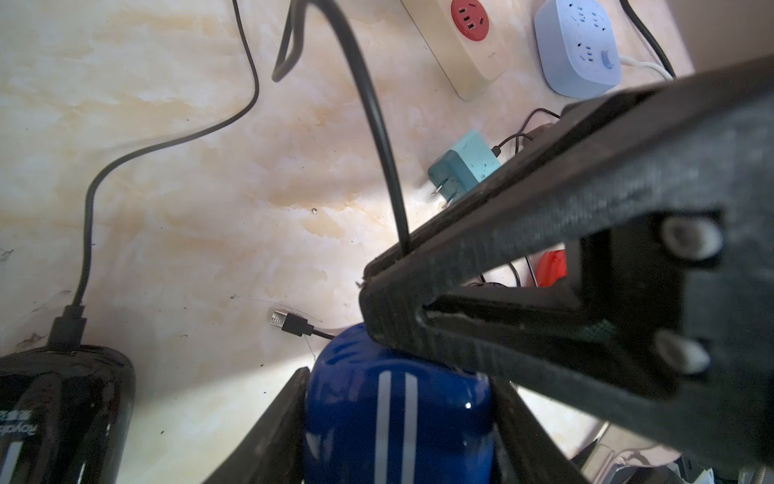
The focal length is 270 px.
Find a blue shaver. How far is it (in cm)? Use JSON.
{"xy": [394, 423], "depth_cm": 6.5}
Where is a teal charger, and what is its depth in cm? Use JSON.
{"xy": [460, 167], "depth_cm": 19.8}
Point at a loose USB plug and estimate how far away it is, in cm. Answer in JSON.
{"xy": [289, 323], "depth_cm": 15.8}
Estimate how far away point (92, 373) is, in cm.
11.2
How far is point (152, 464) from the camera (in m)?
0.131
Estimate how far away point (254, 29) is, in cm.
17.8
